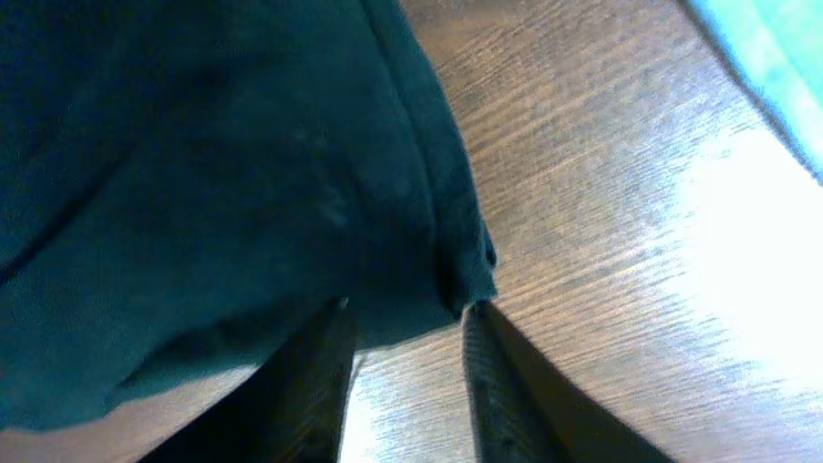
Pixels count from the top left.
The cloth @ 764,31 lies roughly 11.1 cm from the fingertips.
The side of the gripper that the dark green fabric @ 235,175 is on is the left.
Moving straight along its axis, the tool tip reaches the level of the dark green fabric after 5.1 cm.
Relative to where the jaws point in the wrist view, the dark green fabric is 3.3 cm up.
